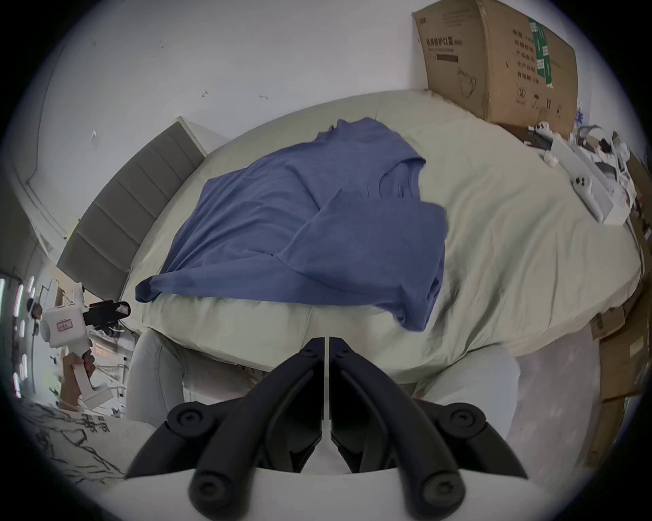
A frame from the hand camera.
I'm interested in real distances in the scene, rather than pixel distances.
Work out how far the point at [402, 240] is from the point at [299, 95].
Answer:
110.9 cm
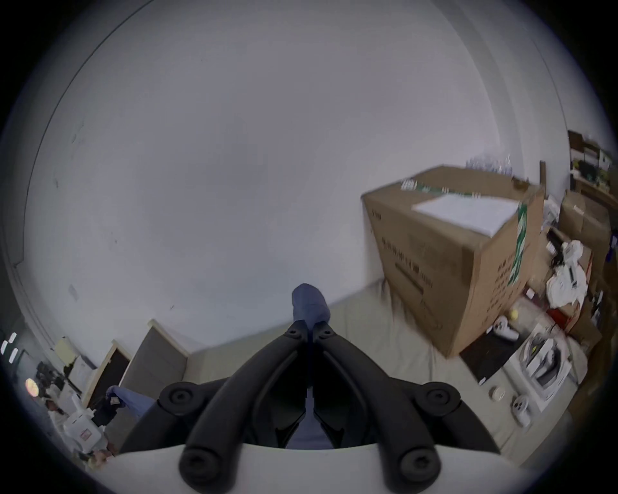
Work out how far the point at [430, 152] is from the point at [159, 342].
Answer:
202.3 cm
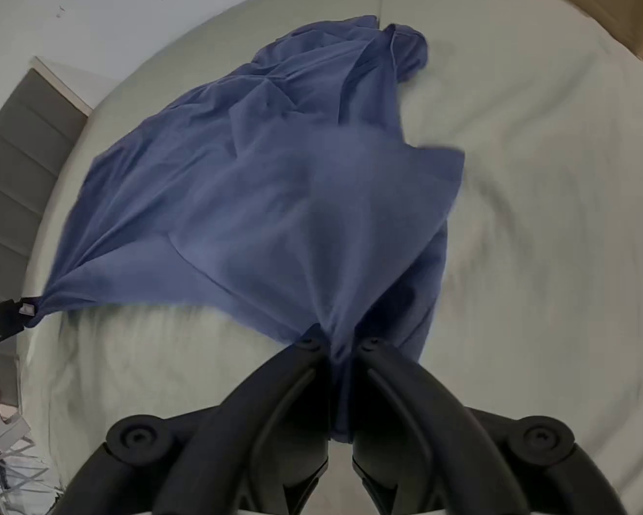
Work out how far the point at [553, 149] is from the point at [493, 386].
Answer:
17.6 cm
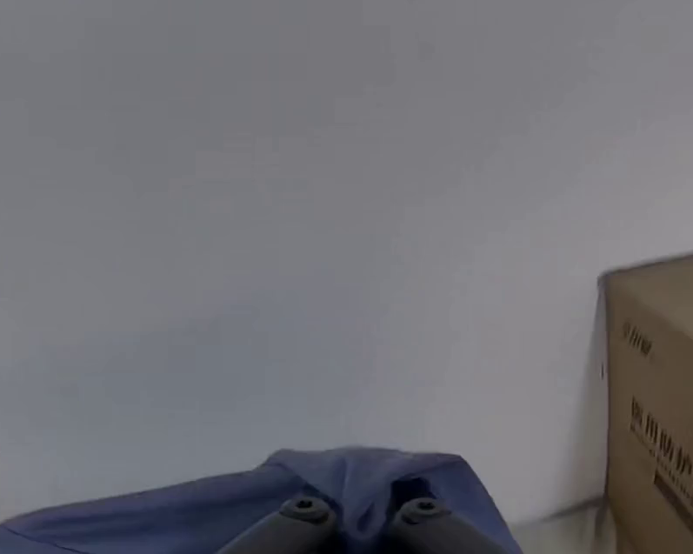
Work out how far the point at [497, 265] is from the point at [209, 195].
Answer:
46.1 cm
